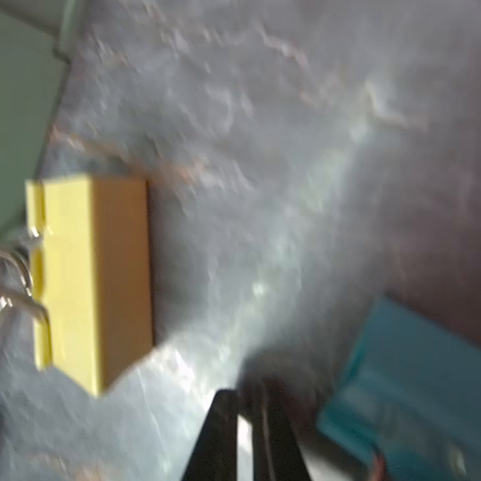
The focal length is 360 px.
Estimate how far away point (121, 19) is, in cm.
10.7
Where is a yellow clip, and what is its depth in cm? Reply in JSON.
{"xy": [86, 213], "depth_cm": 9.0}
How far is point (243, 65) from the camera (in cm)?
9.5
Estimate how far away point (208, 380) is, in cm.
10.4
